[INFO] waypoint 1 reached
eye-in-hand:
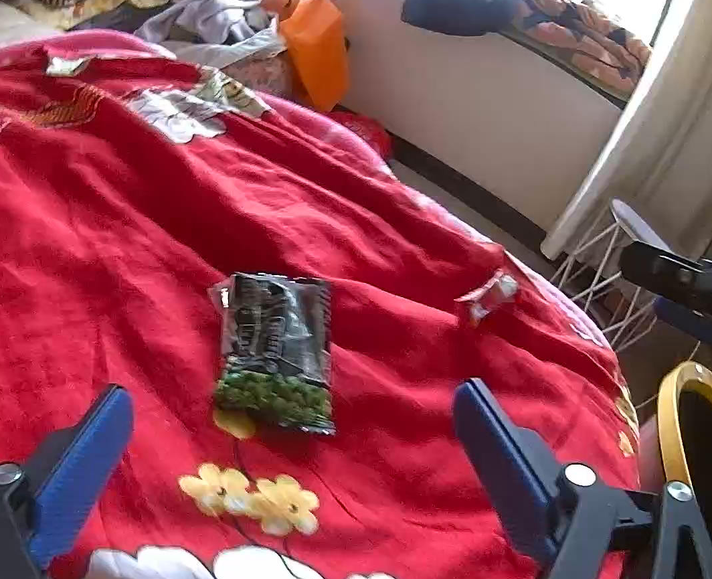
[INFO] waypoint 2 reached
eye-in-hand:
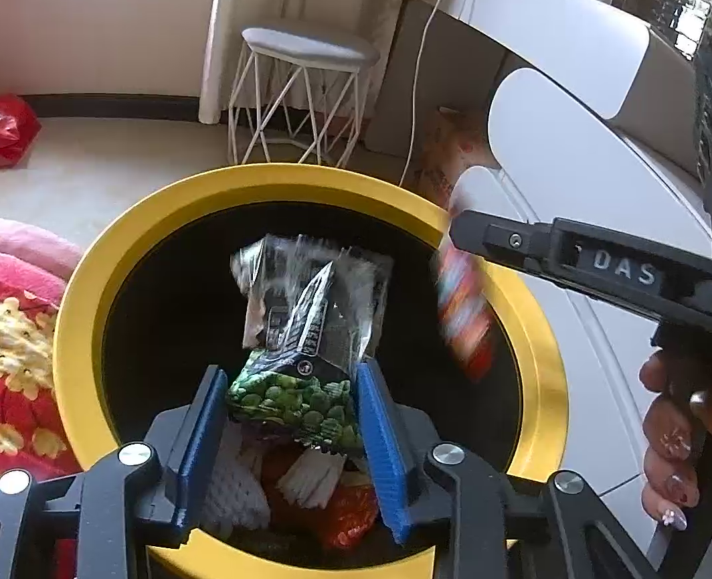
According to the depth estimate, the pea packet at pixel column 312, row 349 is 11.6 centimeters from the camera.
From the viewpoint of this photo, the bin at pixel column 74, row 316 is 15.5 centimeters away.
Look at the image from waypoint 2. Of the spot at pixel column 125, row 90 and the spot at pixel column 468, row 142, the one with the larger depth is the spot at pixel column 125, row 90.
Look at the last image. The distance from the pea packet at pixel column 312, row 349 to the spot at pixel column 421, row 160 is 114.2 centimeters.
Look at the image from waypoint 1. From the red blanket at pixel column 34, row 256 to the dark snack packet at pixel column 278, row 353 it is 13.7 centimeters.
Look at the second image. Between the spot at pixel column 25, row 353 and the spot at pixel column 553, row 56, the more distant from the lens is the spot at pixel column 553, row 56.
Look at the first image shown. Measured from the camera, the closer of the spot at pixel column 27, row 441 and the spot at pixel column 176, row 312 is the spot at pixel column 27, row 441.
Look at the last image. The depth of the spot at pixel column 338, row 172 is 29.4 centimeters.
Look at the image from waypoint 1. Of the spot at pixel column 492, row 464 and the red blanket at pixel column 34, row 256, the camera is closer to the spot at pixel column 492, row 464.
